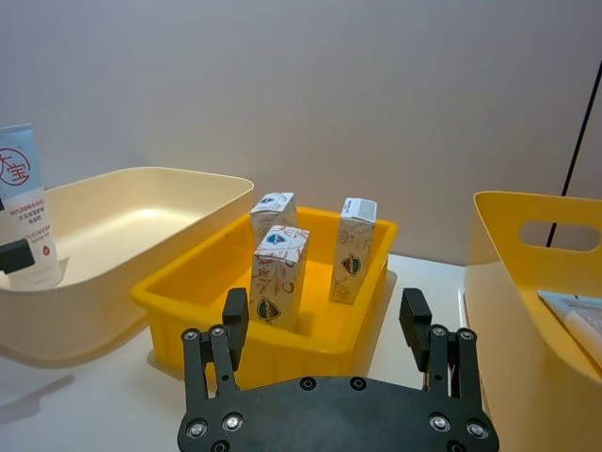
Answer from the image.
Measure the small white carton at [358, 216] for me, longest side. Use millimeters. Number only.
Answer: 112
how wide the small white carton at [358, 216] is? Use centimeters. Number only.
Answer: 3.2
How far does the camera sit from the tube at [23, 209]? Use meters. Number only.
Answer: 0.375
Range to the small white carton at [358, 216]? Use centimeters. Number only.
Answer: 36.0
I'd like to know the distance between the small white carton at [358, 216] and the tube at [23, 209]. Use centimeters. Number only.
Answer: 34.1
